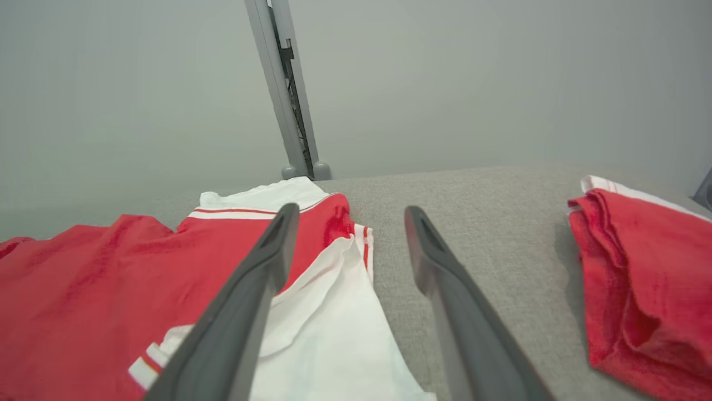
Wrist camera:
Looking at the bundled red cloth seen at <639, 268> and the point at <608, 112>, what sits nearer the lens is the bundled red cloth seen at <639, 268>.
